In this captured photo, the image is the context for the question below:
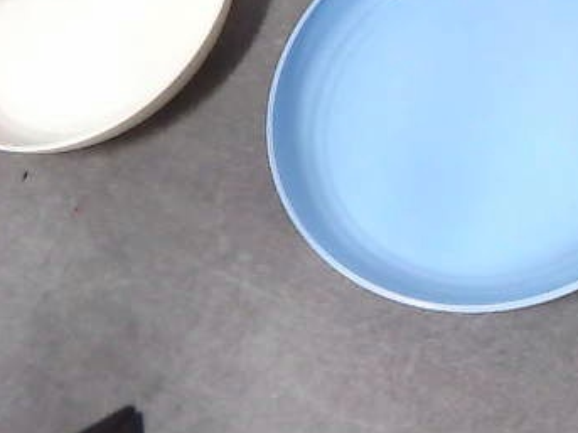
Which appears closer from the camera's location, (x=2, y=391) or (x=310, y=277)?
(x=310, y=277)

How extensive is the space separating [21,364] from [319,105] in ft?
0.651

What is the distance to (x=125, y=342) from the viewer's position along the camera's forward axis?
38.1 cm

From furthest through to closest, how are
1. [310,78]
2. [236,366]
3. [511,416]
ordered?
[310,78], [236,366], [511,416]

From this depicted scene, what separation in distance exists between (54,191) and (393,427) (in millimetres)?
229

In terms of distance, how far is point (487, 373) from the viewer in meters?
0.313

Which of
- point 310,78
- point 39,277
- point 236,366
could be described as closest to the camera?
point 236,366

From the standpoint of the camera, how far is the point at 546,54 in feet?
1.153

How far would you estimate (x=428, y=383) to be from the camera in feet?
1.050

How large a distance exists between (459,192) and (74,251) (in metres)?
0.202

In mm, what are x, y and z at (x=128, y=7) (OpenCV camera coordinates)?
(-90, -119, 452)

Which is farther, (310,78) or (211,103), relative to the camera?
(211,103)

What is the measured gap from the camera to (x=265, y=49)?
41.5cm

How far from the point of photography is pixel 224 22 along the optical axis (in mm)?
432

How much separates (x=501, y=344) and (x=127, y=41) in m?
0.268

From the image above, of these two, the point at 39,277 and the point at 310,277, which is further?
the point at 39,277

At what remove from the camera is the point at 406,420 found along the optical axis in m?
0.318

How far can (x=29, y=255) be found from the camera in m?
0.421

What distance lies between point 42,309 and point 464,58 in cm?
24.8

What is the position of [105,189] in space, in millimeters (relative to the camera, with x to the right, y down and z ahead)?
(-97, -14, 419)

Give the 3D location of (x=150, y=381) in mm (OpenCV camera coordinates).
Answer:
(-65, 79, 368)

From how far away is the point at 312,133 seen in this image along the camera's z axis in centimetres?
37.5

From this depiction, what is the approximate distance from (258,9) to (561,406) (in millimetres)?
264
